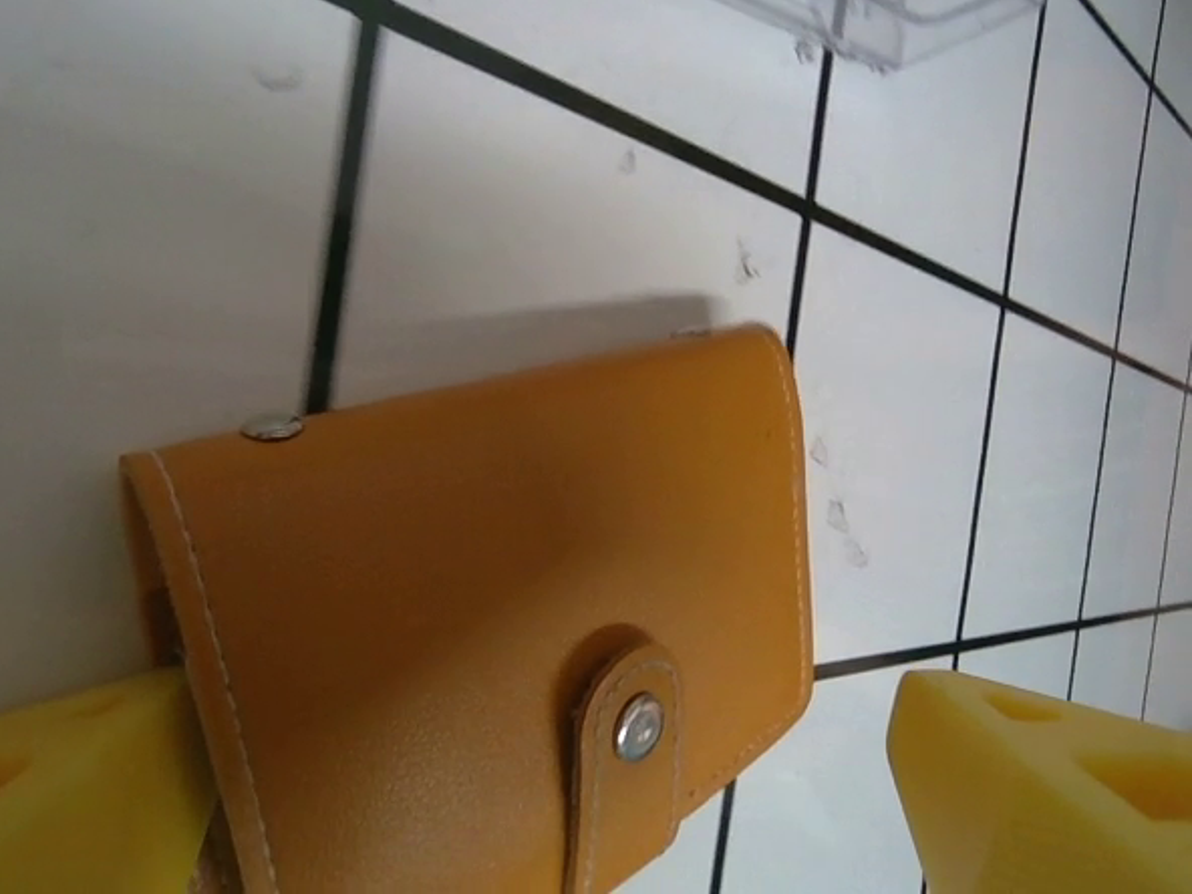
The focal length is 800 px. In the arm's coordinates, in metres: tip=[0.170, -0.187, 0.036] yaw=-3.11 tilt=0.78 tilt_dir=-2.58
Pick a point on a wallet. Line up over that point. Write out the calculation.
Wallet: at (488, 623)
Going straight down, the gripper lands at: (535, 694)
Gap right in the picture ≈ -0.007 m
Gap up in the picture ≈ 0.010 m
Picture right, in the arm's axes = (cos(yaw), sin(yaw)) = (cos(-3.11), sin(-3.11)) = (-1.000, -0.032)
Picture up, in the arm's axes = (-sin(yaw), cos(yaw)) = (0.032, -1.000)
Move = gap right × picture right + gap up × picture up = -0.007 × (-1.000, -0.032) + 0.010 × (0.032, -1.000) = (0.007, -0.010) m
Target = tip + move = (0.170, -0.187) + (0.007, -0.010) = (0.177, -0.197) m
Length of the move = √(0.007² + (-0.010)²) = 0.012 m
Lined up already (within 0.02 m)? 0.012 < 0.02, so yes
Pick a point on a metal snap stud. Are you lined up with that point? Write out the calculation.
Metal snap stud: at (639, 727)
Going straight down, the gripper lands at: (535, 694)
Gap right in the picture ≈ 0.015 m
Gap up in the picture ≈ -0.007 m
Picture right, in the arm's axes = (cos(yaw), sin(yaw)) = (cos(-3.11), sin(-3.11)) = (-1.000, -0.032)
Picture up, in the arm's axes = (-sin(yaw), cos(yaw)) = (0.032, -1.000)
Move = gap right × picture right + gap up × picture up = 0.015 × (-1.000, -0.032) + (-0.007) × (0.032, -1.000) = (-0.015, 0.007) m
Target = tip + move = (0.170, -0.187) + (-0.015, 0.007) = (0.155, -0.180) m
Length of the move = √((-0.015)² + 0.007²) = 0.017 m
Lined up (within 0.02 m)? 0.017 < 0.02, so yes
